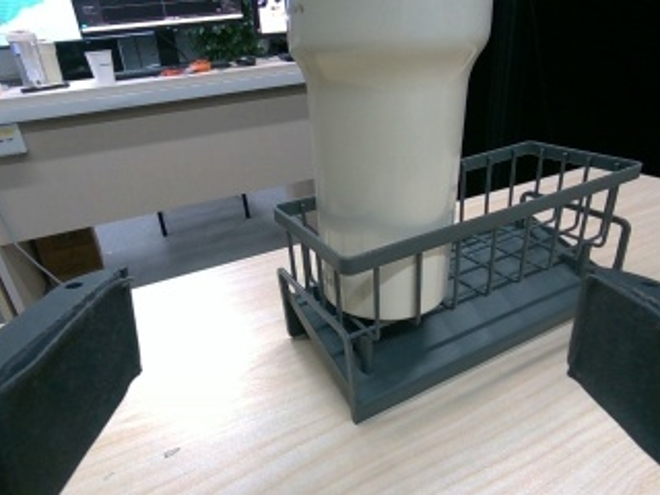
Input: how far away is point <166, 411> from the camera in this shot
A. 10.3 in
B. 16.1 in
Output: A.
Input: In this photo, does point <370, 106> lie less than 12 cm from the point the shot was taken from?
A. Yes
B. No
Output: B.
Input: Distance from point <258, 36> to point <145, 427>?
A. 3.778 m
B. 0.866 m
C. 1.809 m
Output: C.
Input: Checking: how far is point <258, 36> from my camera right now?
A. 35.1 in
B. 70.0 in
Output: B.
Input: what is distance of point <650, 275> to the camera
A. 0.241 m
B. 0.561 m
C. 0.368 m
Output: C.
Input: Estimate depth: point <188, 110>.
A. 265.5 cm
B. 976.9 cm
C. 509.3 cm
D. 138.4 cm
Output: D.
